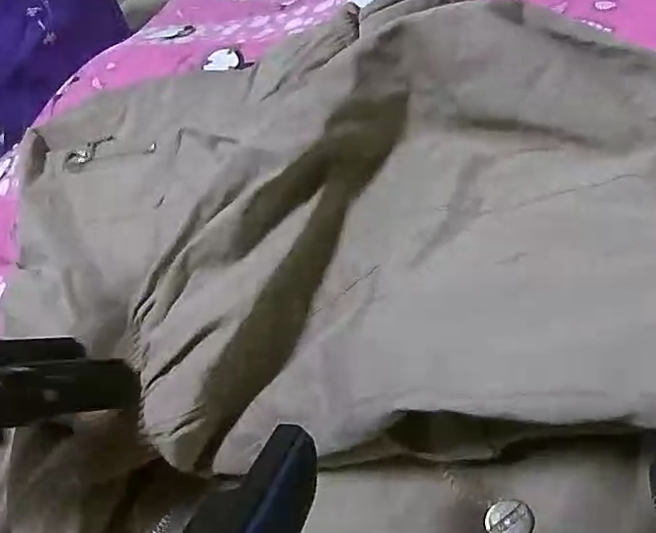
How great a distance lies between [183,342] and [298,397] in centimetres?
4.8

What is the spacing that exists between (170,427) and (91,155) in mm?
230

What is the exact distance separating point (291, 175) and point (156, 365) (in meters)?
0.086

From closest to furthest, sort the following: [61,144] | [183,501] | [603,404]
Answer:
[603,404] < [183,501] < [61,144]

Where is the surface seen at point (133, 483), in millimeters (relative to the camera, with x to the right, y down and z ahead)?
(-91, 94, 248)

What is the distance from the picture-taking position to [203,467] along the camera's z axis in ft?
0.711

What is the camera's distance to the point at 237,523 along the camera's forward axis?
0.086m

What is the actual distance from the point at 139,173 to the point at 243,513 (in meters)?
0.277

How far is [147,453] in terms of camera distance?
0.774 feet

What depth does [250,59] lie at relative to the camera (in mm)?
405

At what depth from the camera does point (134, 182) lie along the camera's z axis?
1.087 feet

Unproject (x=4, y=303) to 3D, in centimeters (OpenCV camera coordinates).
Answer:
(-22.2, 2.2, 36.5)

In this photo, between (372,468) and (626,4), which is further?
(626,4)

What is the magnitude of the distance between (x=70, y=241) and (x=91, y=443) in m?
0.149

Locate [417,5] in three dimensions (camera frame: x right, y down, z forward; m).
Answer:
(0.031, -0.103, 0.220)

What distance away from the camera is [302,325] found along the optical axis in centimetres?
21.1

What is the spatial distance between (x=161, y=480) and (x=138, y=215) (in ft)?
0.477

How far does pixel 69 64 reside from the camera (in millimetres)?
718

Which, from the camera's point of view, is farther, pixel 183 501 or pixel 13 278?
pixel 13 278

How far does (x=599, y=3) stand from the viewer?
0.274m

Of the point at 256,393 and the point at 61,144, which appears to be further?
the point at 61,144

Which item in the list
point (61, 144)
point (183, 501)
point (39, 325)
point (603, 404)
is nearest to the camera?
point (603, 404)

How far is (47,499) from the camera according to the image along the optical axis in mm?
229
